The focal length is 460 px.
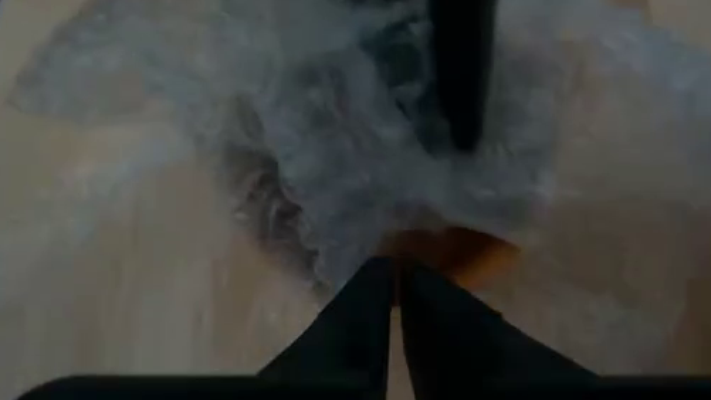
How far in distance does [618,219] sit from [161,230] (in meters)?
0.22

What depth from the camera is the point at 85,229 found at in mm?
233

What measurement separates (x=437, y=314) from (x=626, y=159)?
0.657 ft

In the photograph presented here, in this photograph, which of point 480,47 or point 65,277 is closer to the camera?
point 480,47

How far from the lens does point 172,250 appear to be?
227mm

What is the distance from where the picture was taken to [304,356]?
60 millimetres

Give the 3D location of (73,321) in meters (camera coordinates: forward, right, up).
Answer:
(0.218, -0.136, -0.058)

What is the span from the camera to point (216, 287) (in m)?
0.22

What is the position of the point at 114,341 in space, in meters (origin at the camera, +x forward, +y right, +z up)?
(0.214, -0.114, -0.066)

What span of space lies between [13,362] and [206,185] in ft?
0.40

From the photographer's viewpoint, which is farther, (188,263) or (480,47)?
(188,263)

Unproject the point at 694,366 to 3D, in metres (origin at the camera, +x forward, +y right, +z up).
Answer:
(0.196, 0.143, -0.071)

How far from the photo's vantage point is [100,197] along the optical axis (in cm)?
23.7

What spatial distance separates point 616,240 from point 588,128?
2.32 inches

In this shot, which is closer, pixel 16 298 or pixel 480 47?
pixel 480 47

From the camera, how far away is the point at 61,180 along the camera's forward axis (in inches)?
9.49

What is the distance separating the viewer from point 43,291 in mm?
223

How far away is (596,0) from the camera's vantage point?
0.26m

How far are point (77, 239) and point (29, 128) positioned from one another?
0.08 m

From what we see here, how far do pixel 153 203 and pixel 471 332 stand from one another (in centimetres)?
20.8

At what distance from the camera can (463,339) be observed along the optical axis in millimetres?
66
